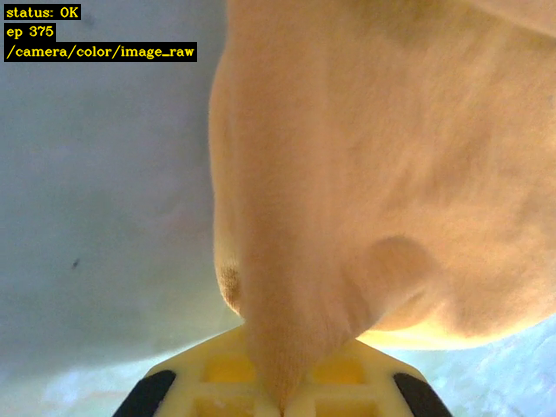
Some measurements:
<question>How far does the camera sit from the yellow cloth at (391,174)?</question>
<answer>3.6 in from the camera.</answer>
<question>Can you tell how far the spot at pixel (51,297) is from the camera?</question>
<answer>Depth: 2.8 in.</answer>
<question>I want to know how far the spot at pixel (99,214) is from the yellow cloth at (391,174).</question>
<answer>I'd say 2.8 in.</answer>
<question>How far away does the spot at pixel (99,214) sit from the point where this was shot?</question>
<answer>Around 2.8 in.</answer>
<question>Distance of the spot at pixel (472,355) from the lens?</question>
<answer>The spot at pixel (472,355) sits about 6.7 in away.</answer>
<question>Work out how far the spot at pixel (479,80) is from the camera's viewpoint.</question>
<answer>The depth is 3.7 in.</answer>
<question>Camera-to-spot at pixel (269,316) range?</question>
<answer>I'd say 2.9 in.</answer>
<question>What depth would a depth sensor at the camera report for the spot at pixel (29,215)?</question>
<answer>Maybe 2.5 in.</answer>
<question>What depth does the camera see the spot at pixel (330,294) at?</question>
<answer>Depth: 3.2 in.</answer>
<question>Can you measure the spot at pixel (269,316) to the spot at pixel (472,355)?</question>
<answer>Close to 5.8 in.</answer>
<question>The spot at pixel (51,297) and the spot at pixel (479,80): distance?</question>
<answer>Looks like 4.8 in.</answer>
